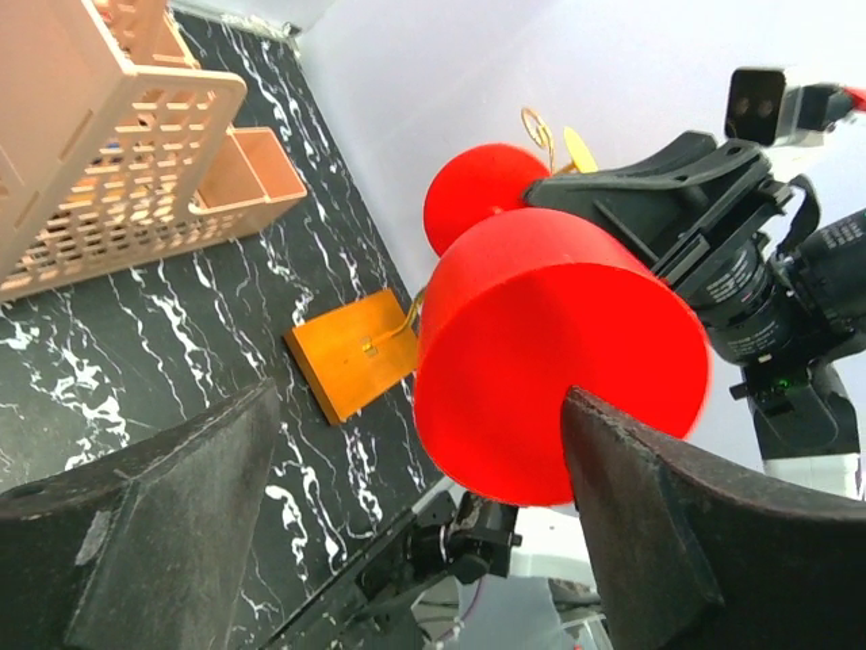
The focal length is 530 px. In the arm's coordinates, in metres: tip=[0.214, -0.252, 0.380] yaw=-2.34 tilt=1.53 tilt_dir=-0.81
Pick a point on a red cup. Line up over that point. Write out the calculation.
Red cup: at (491, 337)
Going straight down, the gripper lands at: (416, 396)
Gap right in the picture ≈ 0.010 m
Gap up in the picture ≈ 0.017 m
Picture right, in the arm's axes = (cos(yaw), sin(yaw)) = (cos(-2.34), sin(-2.34)) = (-0.696, -0.718)
Picture up, in the arm's axes = (-sin(yaw), cos(yaw)) = (0.718, -0.696)
Move = gap right × picture right + gap up × picture up = 0.010 × (-0.696, -0.718) + 0.017 × (0.718, -0.696) = (0.005, -0.019) m
Goal = tip + move = (0.214, -0.252) + (0.005, -0.019) = (0.219, -0.271) m
Length of the move = √(0.005² + (-0.019)²) = 0.01965 m
Lined up already (within 0.02 m)? 0.01965 < 0.02, so yes
